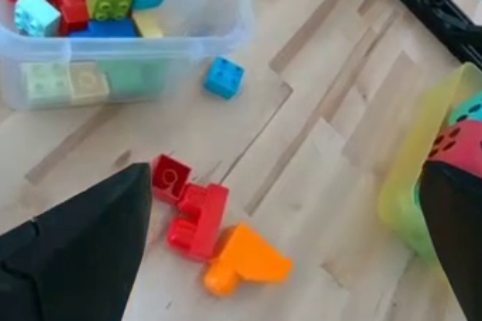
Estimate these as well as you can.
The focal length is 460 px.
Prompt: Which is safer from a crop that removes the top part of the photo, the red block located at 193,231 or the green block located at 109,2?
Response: the red block

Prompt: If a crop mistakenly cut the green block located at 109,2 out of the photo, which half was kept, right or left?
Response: right

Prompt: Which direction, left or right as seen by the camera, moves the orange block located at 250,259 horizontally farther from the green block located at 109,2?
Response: right

